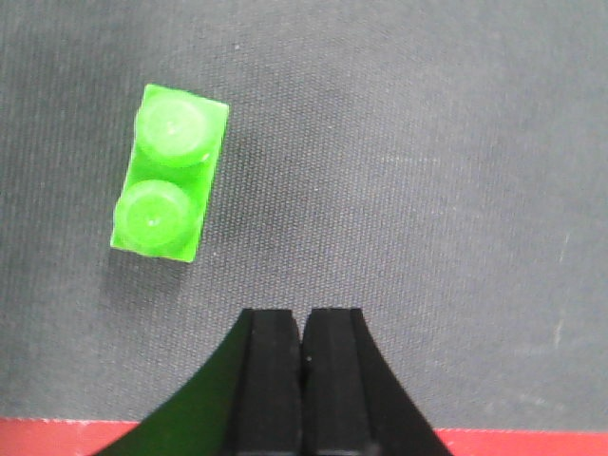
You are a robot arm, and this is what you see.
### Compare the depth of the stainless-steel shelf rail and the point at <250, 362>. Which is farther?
no stainless-steel shelf rail in this image

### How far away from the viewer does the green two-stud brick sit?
0.173 m

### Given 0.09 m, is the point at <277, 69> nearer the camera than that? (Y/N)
N

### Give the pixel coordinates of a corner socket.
no corner socket in this image

